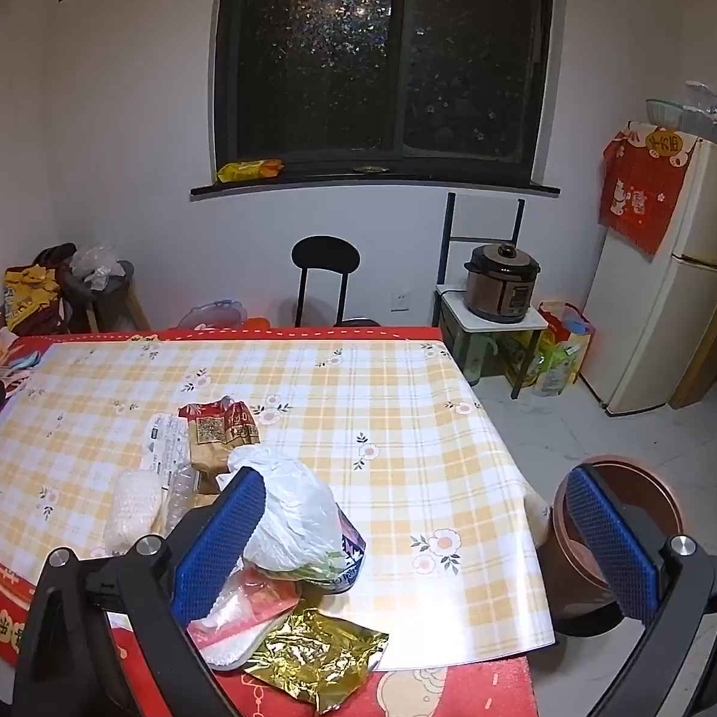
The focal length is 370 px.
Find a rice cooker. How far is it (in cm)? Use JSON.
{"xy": [503, 274], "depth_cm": 129.7}
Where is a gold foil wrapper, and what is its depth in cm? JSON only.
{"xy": [318, 658], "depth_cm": 27.9}
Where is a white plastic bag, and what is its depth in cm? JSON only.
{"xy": [298, 538], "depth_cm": 28.9}
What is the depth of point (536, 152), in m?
1.476
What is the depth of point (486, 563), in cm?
38.1
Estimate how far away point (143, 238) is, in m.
1.178
